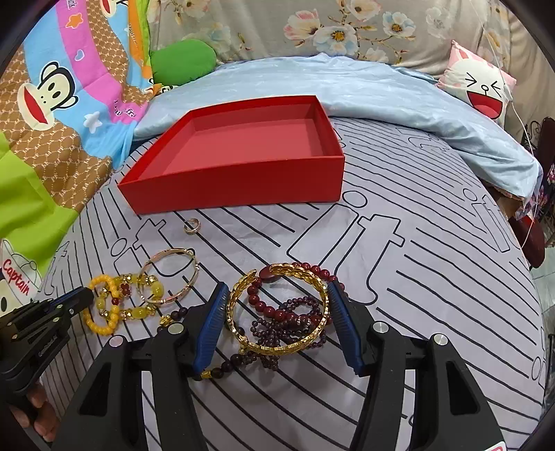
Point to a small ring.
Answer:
(191,226)

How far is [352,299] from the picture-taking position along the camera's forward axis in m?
0.141

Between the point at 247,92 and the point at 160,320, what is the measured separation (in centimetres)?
48.1

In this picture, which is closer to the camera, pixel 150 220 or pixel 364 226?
pixel 364 226

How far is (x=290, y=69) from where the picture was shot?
0.625 metres

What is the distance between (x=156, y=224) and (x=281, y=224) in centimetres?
14.0

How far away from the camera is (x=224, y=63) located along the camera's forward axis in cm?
84.5

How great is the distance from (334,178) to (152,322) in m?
0.198

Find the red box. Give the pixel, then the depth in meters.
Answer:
(235, 187), 0.192 meters

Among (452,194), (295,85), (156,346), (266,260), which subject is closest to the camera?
(156,346)

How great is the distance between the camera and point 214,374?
11.3 centimetres

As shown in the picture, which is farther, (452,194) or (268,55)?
(268,55)

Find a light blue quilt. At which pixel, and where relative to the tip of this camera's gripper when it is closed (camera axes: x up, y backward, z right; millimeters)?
[347,86], offset (398, -291, 168)

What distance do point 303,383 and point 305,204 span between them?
155mm

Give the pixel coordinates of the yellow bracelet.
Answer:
(99,329)

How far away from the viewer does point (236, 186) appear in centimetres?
19.1

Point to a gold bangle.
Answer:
[279, 350]

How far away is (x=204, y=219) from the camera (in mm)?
207

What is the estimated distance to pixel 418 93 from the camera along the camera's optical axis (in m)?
0.453

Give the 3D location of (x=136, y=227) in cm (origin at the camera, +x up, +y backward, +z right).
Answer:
(0.7, -21.5, -16.9)

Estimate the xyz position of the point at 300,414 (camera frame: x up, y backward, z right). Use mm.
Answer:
(-110, -96, 14)

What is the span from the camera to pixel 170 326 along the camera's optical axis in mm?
73
